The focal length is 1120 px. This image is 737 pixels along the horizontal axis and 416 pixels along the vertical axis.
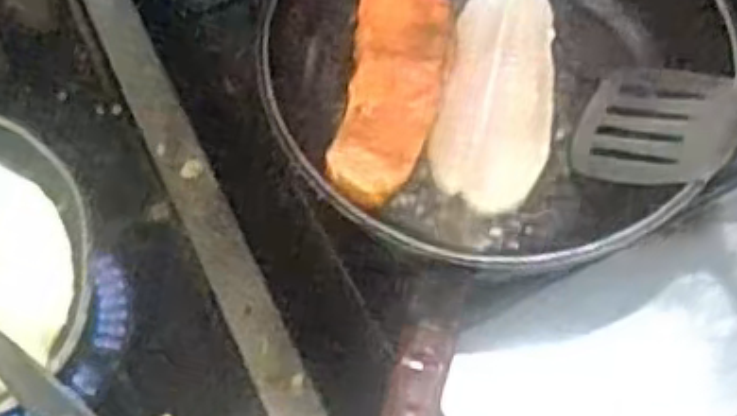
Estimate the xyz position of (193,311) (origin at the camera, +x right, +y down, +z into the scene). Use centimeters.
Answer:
(-12.8, 7.6, 82.1)

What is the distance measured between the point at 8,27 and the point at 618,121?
0.53 meters

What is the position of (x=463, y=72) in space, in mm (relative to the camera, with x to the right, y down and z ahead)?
(63, -90, 742)

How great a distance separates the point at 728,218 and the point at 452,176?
0.17 m

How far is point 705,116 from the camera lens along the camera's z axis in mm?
673

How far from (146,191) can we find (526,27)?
0.32 m

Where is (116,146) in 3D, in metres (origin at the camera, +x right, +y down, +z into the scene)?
(-0.201, -0.049, 0.890)

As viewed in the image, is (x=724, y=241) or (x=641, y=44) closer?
(x=724, y=241)

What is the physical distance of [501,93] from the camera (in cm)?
73.3

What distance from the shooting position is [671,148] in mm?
679

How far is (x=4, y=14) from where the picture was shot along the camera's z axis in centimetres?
95.0

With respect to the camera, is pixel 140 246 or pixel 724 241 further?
pixel 140 246

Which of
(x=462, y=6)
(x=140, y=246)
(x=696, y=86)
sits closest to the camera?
(x=696, y=86)

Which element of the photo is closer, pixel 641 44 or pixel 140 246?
pixel 641 44

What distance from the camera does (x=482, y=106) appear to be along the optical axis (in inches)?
28.72

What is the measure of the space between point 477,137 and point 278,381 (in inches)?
8.76

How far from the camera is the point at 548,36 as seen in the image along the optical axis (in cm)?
75.4

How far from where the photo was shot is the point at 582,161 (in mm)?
702

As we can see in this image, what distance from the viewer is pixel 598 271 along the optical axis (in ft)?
2.35

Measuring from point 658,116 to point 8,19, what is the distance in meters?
0.56

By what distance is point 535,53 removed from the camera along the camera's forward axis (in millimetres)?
746

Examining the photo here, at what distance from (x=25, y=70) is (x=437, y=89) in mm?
392

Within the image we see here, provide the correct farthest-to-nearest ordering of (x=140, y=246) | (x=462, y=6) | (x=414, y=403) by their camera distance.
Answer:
(x=140, y=246), (x=462, y=6), (x=414, y=403)
